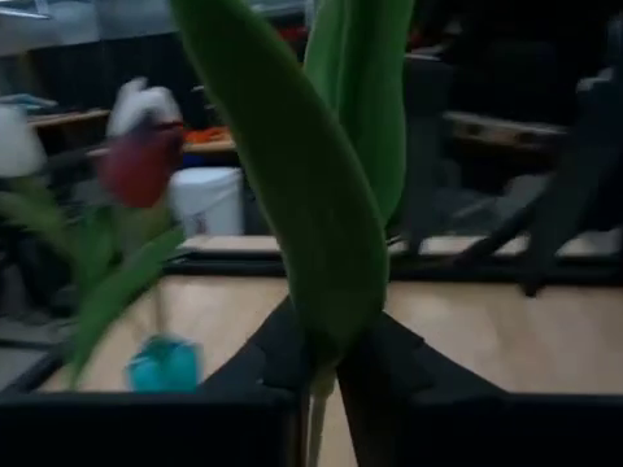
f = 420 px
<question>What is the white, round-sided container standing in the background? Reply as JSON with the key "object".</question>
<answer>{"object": "bucket"}</answer>
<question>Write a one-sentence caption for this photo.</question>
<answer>A gripper holds a green stem with long leaves upright in a dim, cluttered workspace.</answer>
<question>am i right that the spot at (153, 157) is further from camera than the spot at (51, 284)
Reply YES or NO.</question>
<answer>NO.</answer>
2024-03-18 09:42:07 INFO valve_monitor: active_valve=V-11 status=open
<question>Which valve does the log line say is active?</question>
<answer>V-11</answer>
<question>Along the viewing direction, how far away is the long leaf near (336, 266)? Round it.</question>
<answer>Around 8 cm.</answer>
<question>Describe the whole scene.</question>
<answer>A dark gripper holds a leafy green stem in the foreground, above a light wooden surface. Blurry red and white tulips are on the left, with something teal below them. The dim background is cluttered with dark equipment and a white bucket.</answer>
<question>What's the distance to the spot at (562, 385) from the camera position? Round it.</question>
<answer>Around 44 cm.</answer>
